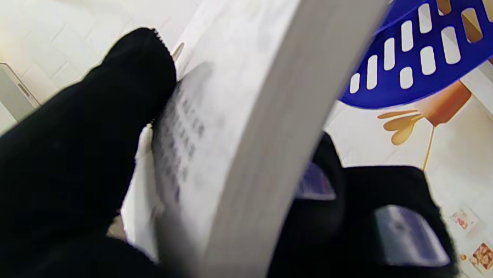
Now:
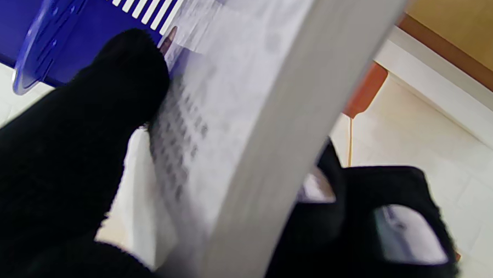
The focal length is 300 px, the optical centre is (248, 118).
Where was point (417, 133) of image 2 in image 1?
[485, 150]
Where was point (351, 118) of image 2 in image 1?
[433, 127]
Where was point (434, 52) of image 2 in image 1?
out of view
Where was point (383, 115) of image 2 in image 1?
[459, 129]
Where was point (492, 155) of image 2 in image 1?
out of view
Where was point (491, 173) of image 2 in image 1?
out of view
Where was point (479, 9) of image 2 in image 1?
out of view
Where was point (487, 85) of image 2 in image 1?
out of view
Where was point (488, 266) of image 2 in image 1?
out of view
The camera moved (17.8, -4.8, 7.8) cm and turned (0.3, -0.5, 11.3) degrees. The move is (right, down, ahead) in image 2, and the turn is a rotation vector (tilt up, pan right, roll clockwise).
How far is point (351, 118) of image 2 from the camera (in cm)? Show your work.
Match in image 1: (433, 127)
Lens distortion: small
With the camera's turn undone = (433, 127) rotated by (-0.3, 0.5, -11.3) degrees = (435, 92)
Shift in x = 435 − 351 = 84 px
Pixels from centre = 435 − 248 = 187 px
Depth = (focal length × move right − pixels from centre × move ahead) / shift = (300 × 17.8 − 187 × 7.8) / 84 = (5340 − 1458.6) / 84 = 3881.4 / 84 = 46.2 cm
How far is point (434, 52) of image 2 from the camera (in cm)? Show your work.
Match in image 1: out of view, so can't triangulate
Depth ≈ 45.8 cm
